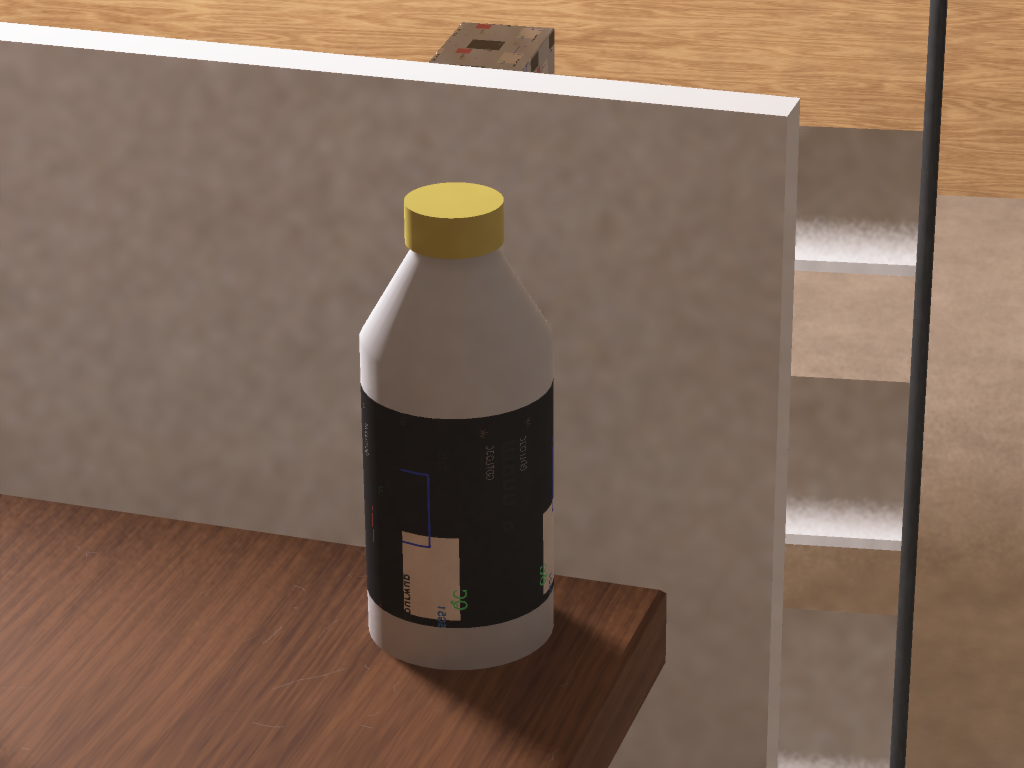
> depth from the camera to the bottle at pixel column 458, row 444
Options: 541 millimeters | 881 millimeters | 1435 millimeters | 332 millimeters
881 millimeters
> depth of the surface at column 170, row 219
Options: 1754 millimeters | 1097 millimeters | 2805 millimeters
1097 millimeters
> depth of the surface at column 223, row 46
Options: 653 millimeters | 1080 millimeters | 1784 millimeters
1080 millimeters
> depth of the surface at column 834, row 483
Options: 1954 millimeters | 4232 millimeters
1954 millimeters
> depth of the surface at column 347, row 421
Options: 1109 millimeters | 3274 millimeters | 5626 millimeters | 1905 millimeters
1109 millimeters
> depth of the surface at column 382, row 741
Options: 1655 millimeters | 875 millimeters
875 millimeters
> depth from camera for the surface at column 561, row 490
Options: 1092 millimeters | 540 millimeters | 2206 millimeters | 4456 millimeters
1092 millimeters
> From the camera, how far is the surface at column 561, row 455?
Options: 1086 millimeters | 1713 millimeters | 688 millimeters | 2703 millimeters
1086 millimeters
